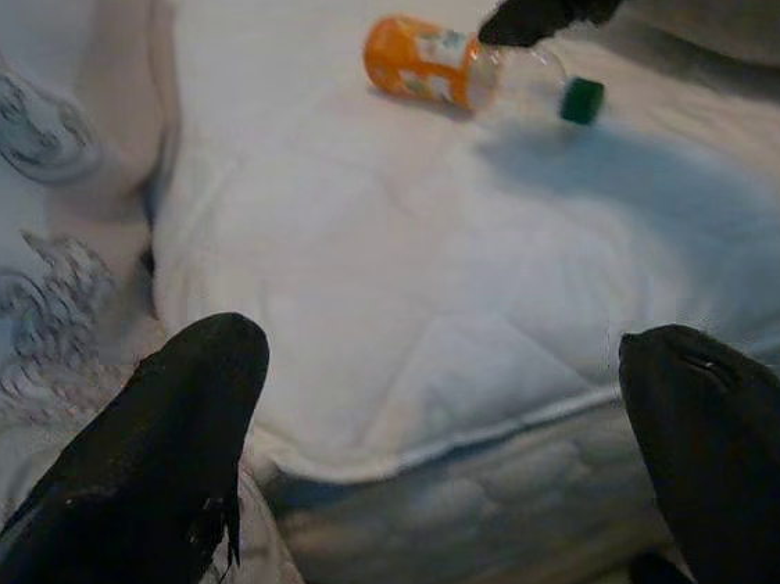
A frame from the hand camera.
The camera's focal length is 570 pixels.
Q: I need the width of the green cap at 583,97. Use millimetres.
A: 25mm
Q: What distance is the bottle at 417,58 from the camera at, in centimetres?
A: 40.5cm
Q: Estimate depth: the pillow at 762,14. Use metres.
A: 0.350m
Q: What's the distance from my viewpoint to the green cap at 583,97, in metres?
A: 0.369m
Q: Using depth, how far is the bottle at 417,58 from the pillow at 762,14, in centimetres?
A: 22.1cm
